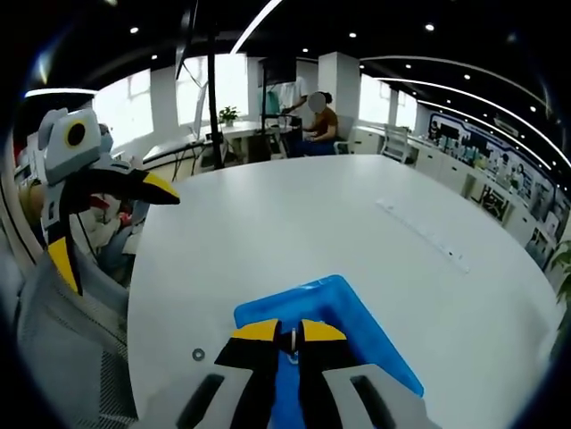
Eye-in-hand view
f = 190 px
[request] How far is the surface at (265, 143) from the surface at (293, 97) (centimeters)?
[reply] Straight line: 74.0 cm.
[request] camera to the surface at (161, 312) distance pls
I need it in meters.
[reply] 0.196 m from the camera.
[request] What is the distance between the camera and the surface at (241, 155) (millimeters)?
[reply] Roughly 2535 mm.
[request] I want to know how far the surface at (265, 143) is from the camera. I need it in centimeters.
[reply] Its depth is about 227.4 cm.
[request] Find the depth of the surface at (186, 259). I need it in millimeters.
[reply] Roughly 281 mm from the viewpoint.
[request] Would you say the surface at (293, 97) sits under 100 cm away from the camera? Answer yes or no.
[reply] No
